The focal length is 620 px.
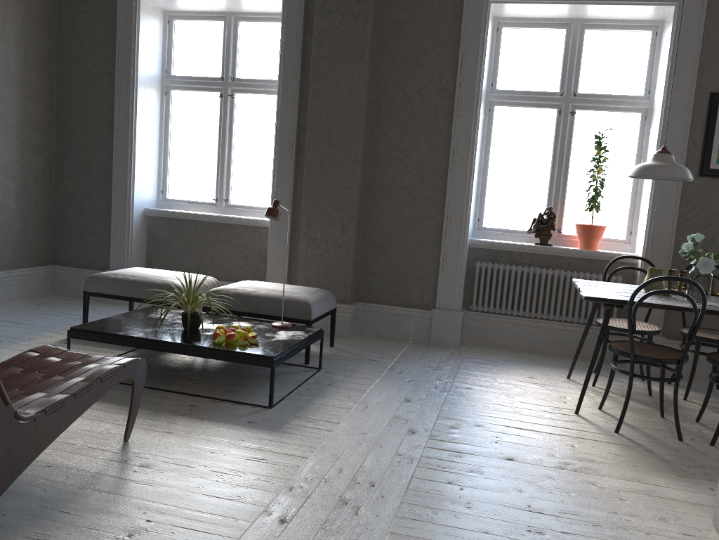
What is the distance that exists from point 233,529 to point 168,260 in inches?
165

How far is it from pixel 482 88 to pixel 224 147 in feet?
8.17

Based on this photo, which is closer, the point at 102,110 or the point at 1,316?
the point at 1,316

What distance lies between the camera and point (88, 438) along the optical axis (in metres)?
2.86

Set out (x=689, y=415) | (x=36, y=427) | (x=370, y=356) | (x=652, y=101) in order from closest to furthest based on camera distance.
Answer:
(x=36, y=427) → (x=689, y=415) → (x=370, y=356) → (x=652, y=101)

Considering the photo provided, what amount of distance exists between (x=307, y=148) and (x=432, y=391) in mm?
2311

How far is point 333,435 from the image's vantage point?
313 cm

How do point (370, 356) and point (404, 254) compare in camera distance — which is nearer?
point (370, 356)

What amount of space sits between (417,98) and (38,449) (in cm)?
378

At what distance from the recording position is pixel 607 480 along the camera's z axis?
286cm

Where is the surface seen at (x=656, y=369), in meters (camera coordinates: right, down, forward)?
(2.09, 0.77, 4.81)

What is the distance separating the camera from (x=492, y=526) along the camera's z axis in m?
2.37

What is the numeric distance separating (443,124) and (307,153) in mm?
1132

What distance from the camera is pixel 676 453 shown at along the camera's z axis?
3.27m

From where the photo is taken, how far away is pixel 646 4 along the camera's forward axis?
4622mm

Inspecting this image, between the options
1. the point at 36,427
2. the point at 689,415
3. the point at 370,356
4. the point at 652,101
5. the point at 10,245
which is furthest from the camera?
the point at 10,245

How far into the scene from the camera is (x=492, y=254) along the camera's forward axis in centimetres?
527

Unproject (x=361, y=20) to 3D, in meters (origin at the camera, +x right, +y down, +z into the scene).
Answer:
(-0.19, -1.97, 4.91)

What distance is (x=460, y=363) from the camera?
473 cm

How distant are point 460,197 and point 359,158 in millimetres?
881

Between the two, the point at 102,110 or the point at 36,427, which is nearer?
the point at 36,427

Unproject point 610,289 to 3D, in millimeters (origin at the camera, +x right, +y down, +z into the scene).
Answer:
(1455, 125, 4037)

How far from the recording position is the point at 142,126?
18.8ft
